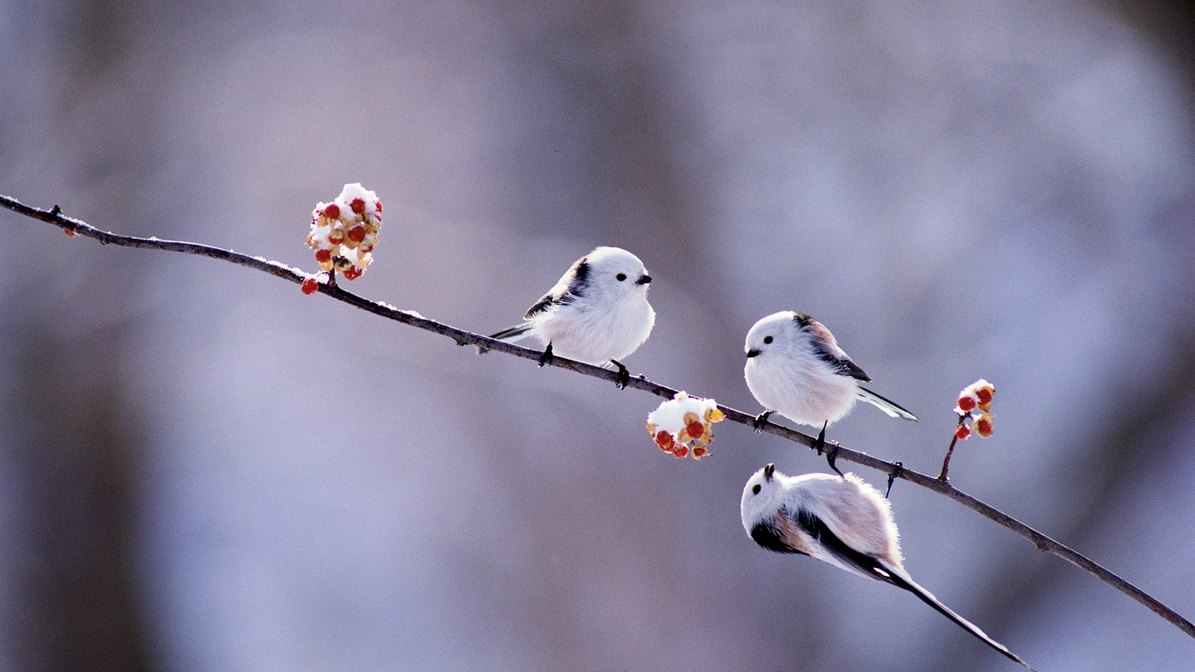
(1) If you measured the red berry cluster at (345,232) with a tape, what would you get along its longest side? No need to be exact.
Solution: Somewhere around 40 millimetres.
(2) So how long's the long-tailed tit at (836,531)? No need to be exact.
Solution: My estimate is 147 millimetres.
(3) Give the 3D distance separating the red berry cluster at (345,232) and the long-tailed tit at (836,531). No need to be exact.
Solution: approx 239 millimetres
